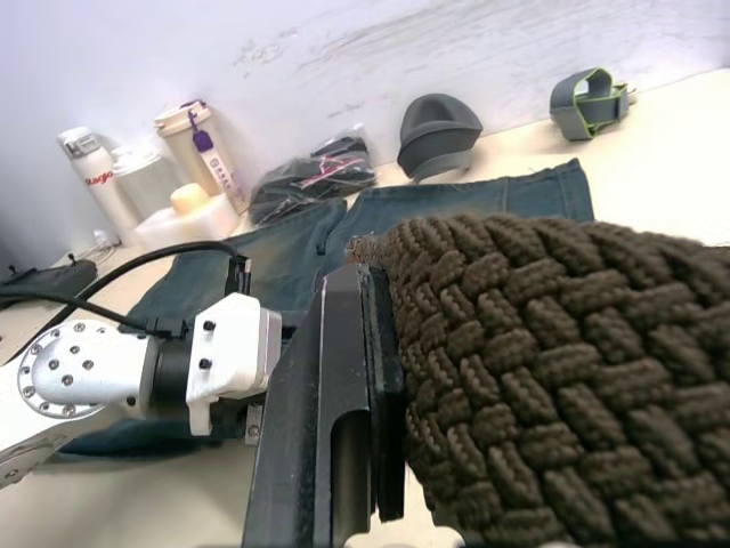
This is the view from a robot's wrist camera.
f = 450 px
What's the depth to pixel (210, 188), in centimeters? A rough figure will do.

74 cm

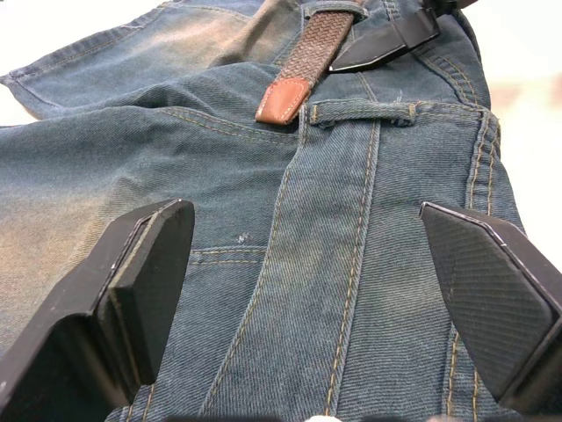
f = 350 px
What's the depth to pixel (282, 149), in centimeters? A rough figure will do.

21 cm

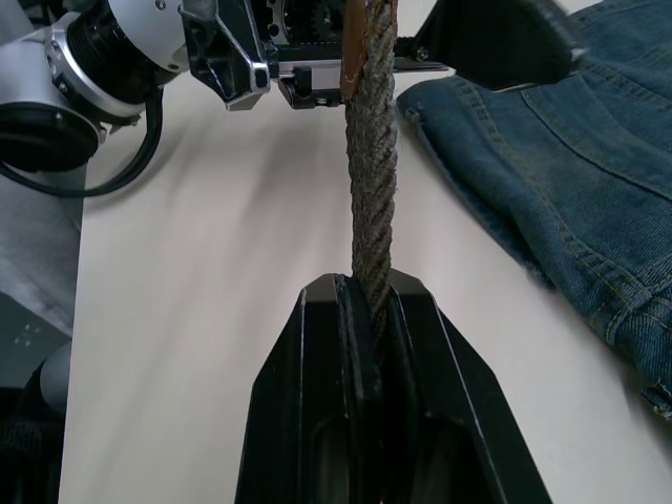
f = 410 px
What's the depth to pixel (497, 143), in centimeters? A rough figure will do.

26 cm

